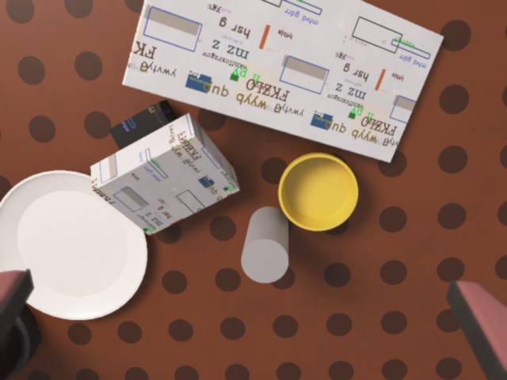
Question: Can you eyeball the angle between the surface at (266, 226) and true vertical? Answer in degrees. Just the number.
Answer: 0

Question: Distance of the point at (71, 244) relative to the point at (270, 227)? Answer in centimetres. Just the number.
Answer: 18.4

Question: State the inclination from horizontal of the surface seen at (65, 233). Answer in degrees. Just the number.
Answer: 0

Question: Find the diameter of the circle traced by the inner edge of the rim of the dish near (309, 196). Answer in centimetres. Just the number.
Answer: 5.7

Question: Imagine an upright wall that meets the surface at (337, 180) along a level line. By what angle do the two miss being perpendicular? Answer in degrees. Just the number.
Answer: 0

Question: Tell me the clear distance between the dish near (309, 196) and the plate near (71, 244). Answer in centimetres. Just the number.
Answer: 11.8

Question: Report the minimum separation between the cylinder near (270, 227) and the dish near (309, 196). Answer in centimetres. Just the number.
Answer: 0.5

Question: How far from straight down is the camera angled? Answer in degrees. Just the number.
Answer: 15

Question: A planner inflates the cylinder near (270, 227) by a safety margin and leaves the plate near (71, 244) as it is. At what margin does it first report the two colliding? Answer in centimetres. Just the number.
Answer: 8.7

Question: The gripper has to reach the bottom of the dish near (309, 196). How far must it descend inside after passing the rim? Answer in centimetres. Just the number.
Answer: 1.9

